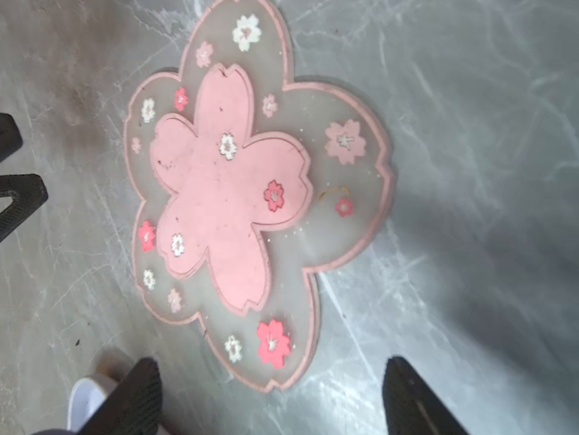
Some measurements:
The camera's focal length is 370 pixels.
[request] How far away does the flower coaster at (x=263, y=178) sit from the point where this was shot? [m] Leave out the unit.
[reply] 0.150
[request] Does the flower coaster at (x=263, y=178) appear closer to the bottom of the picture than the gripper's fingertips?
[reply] no
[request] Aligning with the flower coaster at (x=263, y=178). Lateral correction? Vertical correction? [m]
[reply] left by 0.001; up by 0.016
